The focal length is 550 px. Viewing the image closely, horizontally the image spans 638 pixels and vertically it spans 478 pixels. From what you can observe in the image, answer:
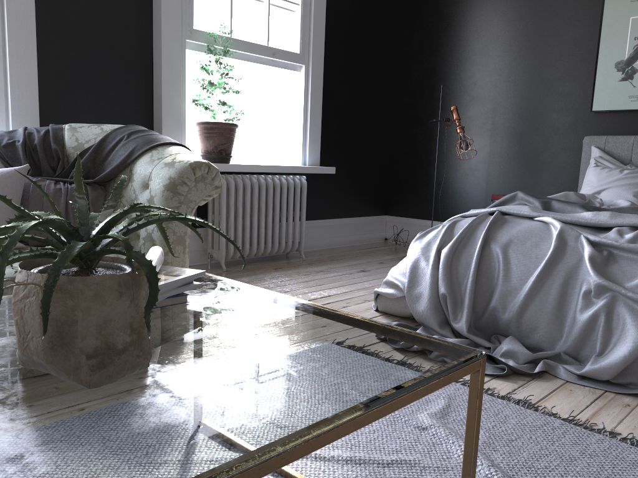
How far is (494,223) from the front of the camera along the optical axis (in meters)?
3.24

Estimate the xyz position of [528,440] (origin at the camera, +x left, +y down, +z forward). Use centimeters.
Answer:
(-75, 68, 196)

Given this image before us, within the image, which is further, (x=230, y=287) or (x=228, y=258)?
(x=228, y=258)

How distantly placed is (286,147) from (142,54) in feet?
6.26

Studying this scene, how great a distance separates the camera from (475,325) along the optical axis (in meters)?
3.00

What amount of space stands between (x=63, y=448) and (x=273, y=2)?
16.7 ft

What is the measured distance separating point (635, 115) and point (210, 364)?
5152 millimetres

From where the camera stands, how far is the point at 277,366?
3.47 ft

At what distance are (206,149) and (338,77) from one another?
2035 millimetres

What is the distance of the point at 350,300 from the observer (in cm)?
391

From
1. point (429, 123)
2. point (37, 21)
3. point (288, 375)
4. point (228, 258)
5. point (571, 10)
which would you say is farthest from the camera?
point (429, 123)

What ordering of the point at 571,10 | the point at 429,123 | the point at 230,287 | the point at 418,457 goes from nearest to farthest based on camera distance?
the point at 230,287, the point at 418,457, the point at 571,10, the point at 429,123

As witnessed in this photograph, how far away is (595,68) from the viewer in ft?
16.7

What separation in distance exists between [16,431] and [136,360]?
0.23m

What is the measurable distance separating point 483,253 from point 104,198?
2202 millimetres

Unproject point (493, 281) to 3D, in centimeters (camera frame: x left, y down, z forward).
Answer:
(-95, 17, 301)

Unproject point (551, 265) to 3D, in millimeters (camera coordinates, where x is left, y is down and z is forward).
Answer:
(-1191, 79, 2835)

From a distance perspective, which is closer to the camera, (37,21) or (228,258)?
(37,21)

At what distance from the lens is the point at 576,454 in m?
1.88

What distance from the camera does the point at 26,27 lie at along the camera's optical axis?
3623 mm

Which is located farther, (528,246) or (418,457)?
(528,246)

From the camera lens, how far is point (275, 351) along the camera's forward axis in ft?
3.73

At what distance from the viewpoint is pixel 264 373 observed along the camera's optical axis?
1.02 m
